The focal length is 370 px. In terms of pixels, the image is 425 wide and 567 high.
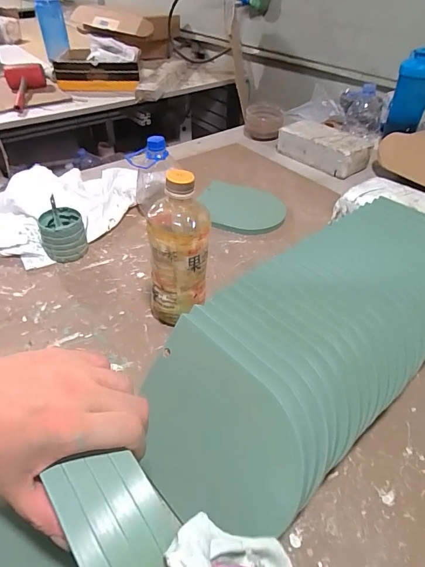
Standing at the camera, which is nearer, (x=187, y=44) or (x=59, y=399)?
(x=59, y=399)

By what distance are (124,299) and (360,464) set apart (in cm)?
35.6

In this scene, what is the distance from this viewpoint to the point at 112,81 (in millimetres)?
1376

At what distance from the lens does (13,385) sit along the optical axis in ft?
0.72

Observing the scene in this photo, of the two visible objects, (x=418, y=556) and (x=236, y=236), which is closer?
(x=418, y=556)

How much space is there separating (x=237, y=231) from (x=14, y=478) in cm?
51.3

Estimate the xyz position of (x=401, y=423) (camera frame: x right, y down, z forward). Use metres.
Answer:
(0.203, 0.150, 0.398)

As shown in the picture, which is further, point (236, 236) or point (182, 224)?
point (236, 236)

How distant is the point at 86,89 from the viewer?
1390mm

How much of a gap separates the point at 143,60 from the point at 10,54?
0.79m

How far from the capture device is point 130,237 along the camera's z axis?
654 millimetres

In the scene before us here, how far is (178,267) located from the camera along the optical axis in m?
0.42

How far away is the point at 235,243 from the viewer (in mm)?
633

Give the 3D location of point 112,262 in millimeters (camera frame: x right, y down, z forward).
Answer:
(-161, -34, 596)

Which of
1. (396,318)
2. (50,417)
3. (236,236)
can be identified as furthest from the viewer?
(236,236)

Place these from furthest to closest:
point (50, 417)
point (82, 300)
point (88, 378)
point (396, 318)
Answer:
point (82, 300) > point (396, 318) > point (88, 378) > point (50, 417)

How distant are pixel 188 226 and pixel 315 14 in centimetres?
115.2

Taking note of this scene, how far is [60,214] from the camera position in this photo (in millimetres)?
596

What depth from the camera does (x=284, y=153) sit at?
92.3 cm

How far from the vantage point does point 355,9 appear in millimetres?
1048

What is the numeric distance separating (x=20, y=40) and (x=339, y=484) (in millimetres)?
2642

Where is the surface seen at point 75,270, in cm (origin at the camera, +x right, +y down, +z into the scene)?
(-21.7, -2.0, 58.4)

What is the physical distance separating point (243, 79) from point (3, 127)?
973mm
